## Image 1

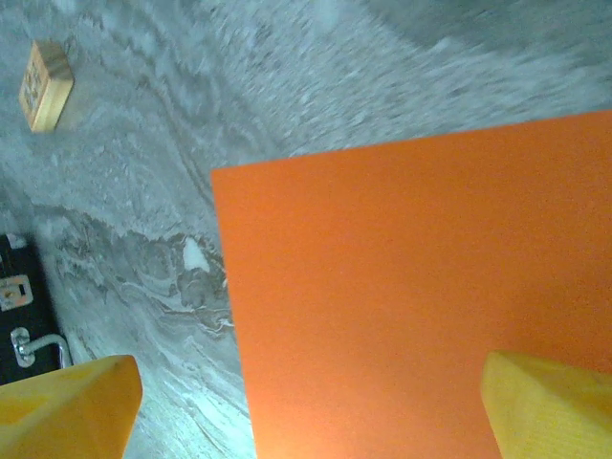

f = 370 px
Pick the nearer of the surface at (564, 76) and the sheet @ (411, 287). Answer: The surface at (564, 76).
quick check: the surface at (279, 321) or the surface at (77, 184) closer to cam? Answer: The surface at (279, 321).
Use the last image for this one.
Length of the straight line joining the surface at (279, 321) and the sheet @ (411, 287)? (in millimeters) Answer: Roughly 64 millimeters.
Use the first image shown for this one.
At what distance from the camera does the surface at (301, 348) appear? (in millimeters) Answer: Roughly 153 millimeters.
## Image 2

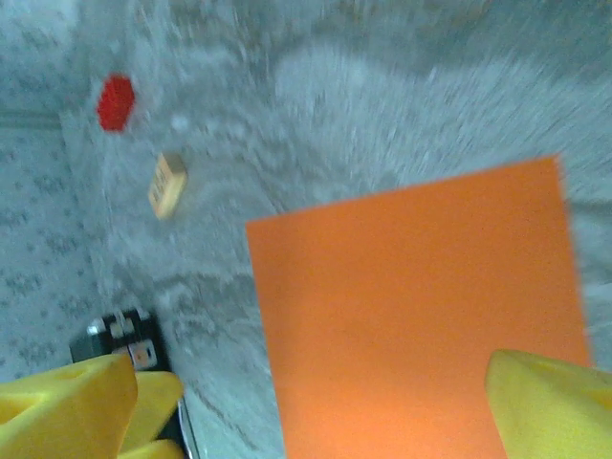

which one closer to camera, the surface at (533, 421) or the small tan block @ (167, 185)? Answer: The surface at (533, 421).
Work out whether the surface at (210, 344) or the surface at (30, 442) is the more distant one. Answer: The surface at (210, 344).
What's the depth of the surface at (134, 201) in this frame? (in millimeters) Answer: Roughly 438 millimeters.
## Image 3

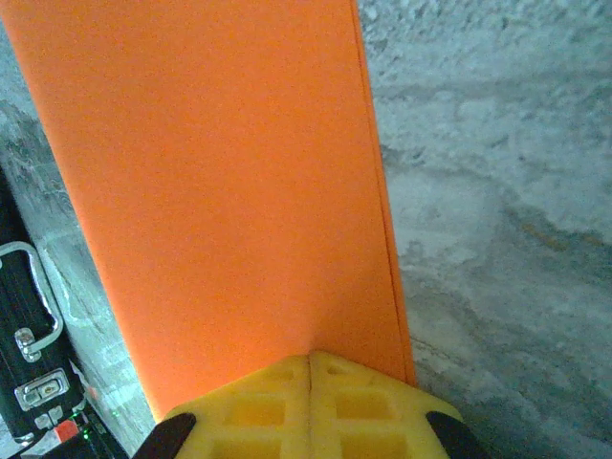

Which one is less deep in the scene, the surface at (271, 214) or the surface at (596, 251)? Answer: The surface at (596, 251).
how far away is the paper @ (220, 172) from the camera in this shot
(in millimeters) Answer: Roughly 90 millimeters.
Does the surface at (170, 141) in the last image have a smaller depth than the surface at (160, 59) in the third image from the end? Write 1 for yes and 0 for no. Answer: 1
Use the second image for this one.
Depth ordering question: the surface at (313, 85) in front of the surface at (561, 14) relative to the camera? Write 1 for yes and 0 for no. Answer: 0
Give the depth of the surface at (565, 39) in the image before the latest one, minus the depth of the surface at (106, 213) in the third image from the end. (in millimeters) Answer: -127 millimeters.
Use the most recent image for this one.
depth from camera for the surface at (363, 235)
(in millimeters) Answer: Roughly 69 millimeters.
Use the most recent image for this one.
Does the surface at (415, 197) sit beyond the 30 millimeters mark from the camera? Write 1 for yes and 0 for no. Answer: 1
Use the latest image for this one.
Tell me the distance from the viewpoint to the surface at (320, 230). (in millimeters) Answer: Roughly 75 millimeters.
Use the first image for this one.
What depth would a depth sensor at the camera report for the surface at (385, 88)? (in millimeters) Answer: Roughly 108 millimeters.
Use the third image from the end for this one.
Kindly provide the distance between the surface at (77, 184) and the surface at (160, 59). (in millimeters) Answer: Roughly 139 millimeters.
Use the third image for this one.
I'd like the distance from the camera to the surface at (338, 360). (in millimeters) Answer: Roughly 86 millimeters.
